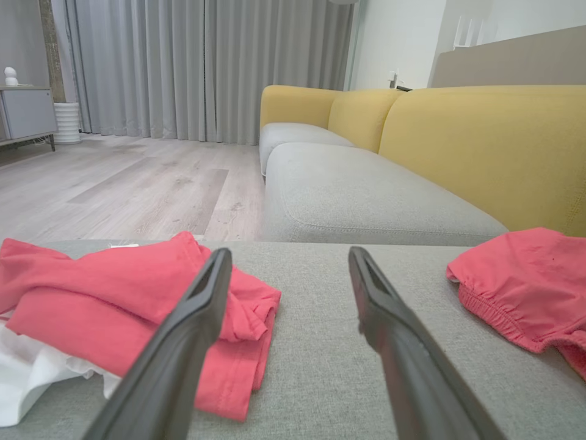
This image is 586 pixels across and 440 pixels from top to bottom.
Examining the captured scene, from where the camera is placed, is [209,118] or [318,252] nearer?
[318,252]

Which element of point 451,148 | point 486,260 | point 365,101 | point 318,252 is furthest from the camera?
point 365,101

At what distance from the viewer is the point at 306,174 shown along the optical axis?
902 millimetres

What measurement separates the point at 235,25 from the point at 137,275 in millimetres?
3687

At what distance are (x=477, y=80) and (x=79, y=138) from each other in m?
3.21

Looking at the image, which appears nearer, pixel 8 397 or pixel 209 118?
pixel 8 397

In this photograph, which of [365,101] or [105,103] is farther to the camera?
[105,103]

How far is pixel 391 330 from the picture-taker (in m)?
0.07

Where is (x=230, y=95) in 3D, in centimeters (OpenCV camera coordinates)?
(-71.3, -142.6, 344.8)

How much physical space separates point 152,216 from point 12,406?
1.33m

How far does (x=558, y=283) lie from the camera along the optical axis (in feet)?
0.95

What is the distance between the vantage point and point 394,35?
7.458 ft

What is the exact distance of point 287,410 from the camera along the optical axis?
0.19 m

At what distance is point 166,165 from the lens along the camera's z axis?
7.574 ft

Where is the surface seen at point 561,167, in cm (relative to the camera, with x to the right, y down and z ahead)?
(60.7, -12.0, 66.4)

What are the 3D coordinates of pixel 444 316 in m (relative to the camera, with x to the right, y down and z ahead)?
(0.147, 0.094, 0.284)

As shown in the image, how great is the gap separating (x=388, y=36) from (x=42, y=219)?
2594 millimetres

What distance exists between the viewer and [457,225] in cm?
66.6

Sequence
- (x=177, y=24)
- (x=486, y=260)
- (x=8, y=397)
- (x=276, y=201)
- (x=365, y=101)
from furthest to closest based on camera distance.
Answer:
(x=177, y=24)
(x=365, y=101)
(x=276, y=201)
(x=486, y=260)
(x=8, y=397)

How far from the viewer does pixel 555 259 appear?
0.31m

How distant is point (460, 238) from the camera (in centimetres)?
64.2

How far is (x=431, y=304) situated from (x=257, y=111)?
3.56m

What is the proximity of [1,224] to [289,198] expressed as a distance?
50.44 inches
